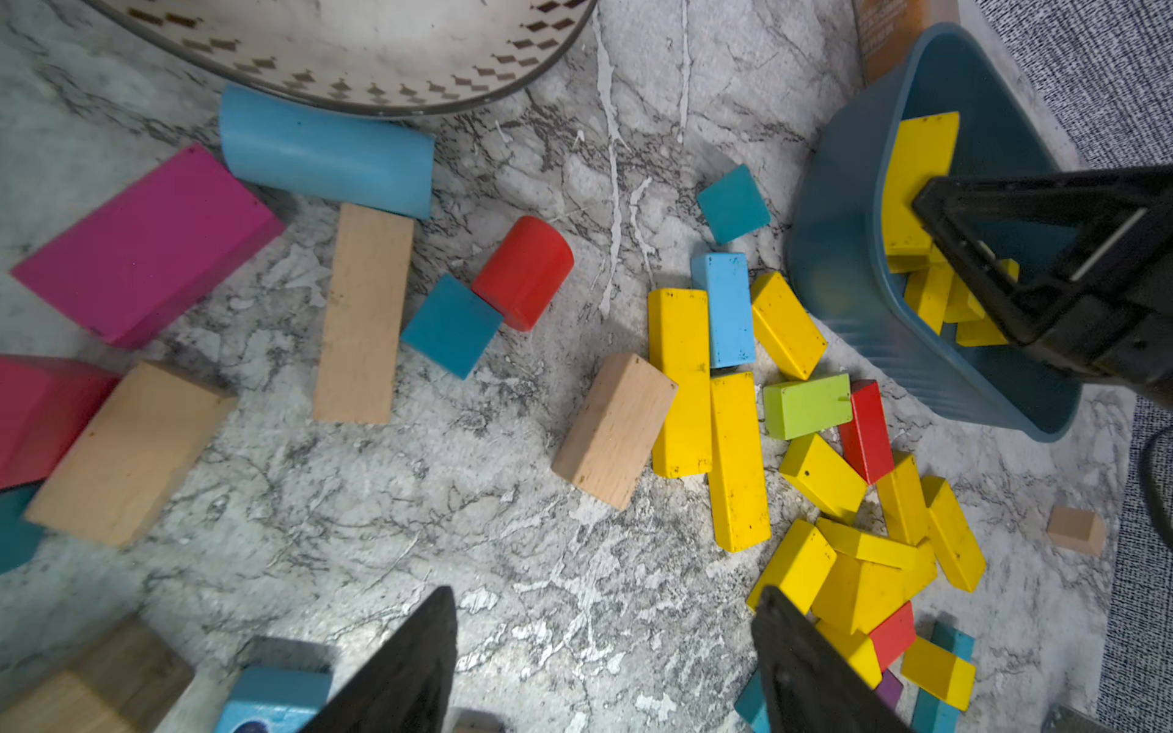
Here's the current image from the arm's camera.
- Which has fewer pixel columns between it and the image's right edge: the red block at pixel x=519, y=281 or the short yellow block at pixel x=739, y=471?
- the short yellow block
- If you ran np.fliplr on the photo, which side would the blue tub at pixel x=987, y=385 appear on, left or right?
- left
- Which way, right or left, is the wrong direction to pan the camera to centre the blue tub at pixel x=987, y=385?
- left
